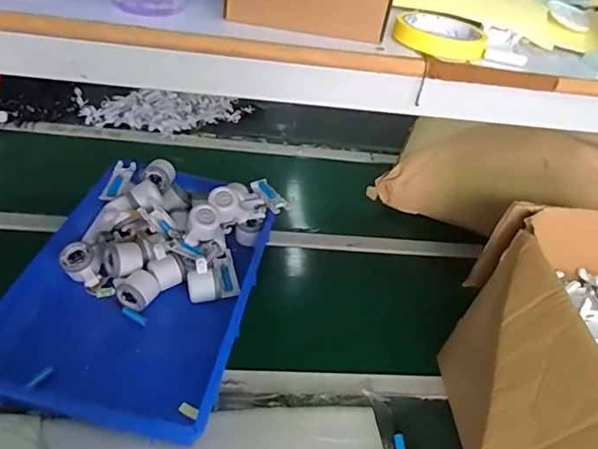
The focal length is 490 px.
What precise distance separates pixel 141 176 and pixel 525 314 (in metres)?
0.74

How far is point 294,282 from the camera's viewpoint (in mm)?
967

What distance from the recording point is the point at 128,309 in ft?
2.71

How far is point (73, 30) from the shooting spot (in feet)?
1.39

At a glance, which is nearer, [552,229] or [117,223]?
[552,229]

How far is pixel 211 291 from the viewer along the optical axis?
859mm

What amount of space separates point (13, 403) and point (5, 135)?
750 millimetres

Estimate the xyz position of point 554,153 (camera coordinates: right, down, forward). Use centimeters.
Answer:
(53.7, -14.8, 104.2)

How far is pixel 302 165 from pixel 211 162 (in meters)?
0.23

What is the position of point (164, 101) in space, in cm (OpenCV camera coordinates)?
(-35.1, -31.9, 127.7)

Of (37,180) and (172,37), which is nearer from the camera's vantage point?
(172,37)

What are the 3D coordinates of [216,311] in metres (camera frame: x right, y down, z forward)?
(-0.147, 0.154, 0.860)

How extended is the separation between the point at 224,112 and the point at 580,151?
872mm

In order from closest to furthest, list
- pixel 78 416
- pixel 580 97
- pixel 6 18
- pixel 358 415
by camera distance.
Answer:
1. pixel 6 18
2. pixel 580 97
3. pixel 78 416
4. pixel 358 415

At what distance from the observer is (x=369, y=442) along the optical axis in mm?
723

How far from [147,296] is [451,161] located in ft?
2.21

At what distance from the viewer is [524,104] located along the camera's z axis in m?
0.50

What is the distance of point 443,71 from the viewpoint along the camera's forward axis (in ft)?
1.56

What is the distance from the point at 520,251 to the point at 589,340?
153mm

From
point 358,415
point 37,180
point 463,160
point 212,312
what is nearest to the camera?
point 358,415

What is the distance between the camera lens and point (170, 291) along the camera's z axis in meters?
0.87

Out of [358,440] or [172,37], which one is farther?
[358,440]

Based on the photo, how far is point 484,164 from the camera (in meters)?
1.02
